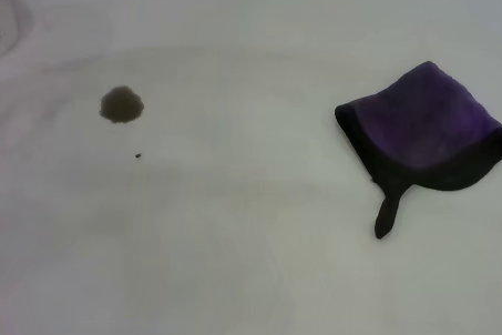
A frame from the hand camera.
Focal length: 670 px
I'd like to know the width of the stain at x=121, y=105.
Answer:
approximately 36 mm
